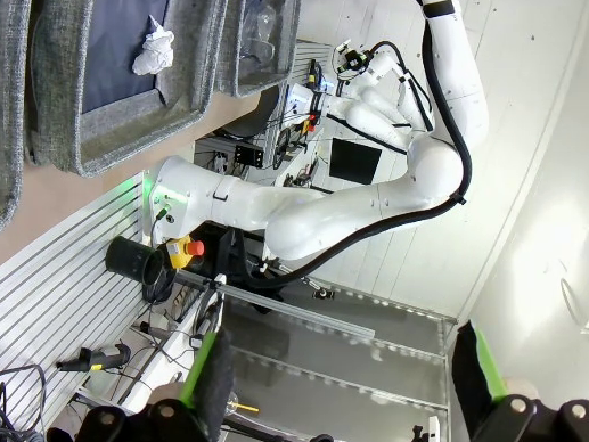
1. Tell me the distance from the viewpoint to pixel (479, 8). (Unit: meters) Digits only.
2.777
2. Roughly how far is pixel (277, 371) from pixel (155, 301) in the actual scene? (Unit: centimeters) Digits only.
219.5
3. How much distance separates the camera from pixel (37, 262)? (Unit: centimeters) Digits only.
58.1
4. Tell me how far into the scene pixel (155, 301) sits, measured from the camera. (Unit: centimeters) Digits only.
108.2
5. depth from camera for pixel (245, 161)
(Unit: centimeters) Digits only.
205.3
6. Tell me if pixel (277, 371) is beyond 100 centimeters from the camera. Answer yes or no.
Yes
